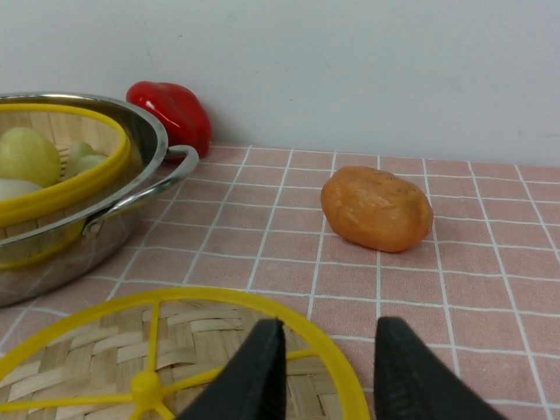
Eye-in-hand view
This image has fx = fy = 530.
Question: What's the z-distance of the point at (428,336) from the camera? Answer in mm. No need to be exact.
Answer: 324 millimetres

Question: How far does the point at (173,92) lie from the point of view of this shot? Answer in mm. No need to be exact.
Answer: 540 millimetres

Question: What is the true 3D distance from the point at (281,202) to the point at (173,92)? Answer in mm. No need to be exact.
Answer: 166 millimetres

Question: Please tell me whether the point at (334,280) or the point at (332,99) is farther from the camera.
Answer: The point at (332,99)

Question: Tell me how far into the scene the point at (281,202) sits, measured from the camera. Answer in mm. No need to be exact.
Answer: 480 millimetres

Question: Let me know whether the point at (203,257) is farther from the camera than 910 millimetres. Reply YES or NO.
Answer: NO

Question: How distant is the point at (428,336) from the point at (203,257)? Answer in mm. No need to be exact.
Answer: 179 millimetres

